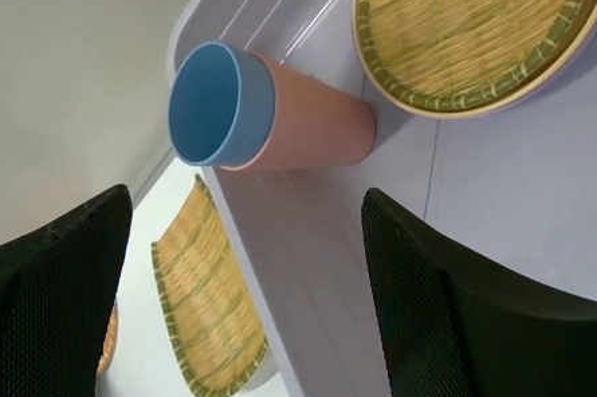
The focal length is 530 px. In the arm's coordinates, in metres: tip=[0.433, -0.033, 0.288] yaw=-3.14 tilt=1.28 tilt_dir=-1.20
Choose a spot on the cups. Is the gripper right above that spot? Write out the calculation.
Cups: at (205, 106)
Where the gripper would land: (592, 230)
Offset right in the image ~ -0.207 m
Offset up in the image ~ 0.095 m
Image right, in the arm's axes = (cos(yaw), sin(yaw)) = (cos(-3.14), sin(-3.14)) = (-1.000, -0.002)
Image up, in the arm's axes = (-sin(yaw), cos(yaw)) = (0.002, -1.000)
Move = offset right * image right + offset up * image up = -0.207 * (-1.000, -0.002) + 0.095 * (0.002, -1.000) = (0.207, -0.095) m
New position = tip + move = (0.433, -0.033) + (0.207, -0.095) = (0.640, -0.128) m
Length of the move = sqrt(0.207**2 + (-0.095)**2) = 0.228 m
Lined up (within 0.02 m)? 0.228 >= 0.02, so no
